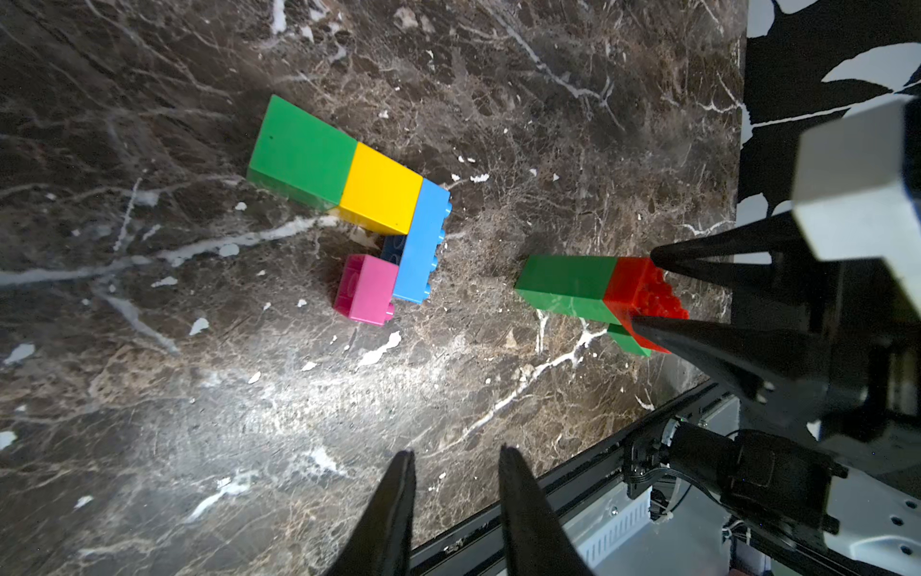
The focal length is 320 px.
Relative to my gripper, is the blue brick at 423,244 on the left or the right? left
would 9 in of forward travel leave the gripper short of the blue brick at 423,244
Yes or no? no
